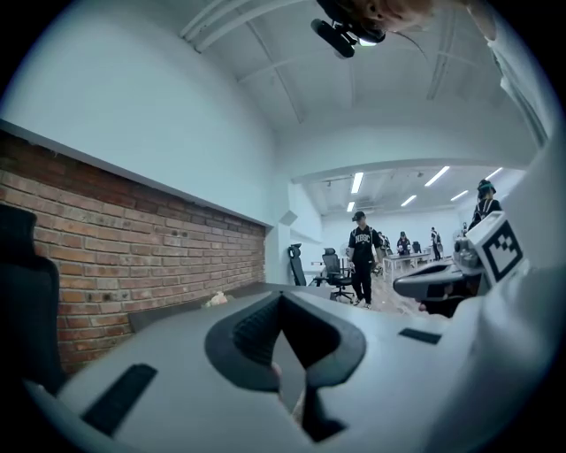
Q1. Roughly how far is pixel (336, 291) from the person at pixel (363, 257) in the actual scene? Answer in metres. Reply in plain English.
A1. ~1.07 m

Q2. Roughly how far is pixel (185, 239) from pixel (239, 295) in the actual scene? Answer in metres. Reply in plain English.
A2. ~0.57 m

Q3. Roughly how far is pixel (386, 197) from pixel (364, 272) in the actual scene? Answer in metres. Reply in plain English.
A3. ~4.16 m

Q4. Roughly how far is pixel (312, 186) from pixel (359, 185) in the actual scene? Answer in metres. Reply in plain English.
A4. ~1.35 m

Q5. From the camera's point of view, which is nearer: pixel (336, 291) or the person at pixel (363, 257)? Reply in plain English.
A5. The person at pixel (363, 257) is the nearer one.

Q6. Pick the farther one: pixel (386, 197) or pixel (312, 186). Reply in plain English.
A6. It's pixel (386, 197).

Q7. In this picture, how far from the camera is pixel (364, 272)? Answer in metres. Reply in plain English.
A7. It's about 2.06 m away.

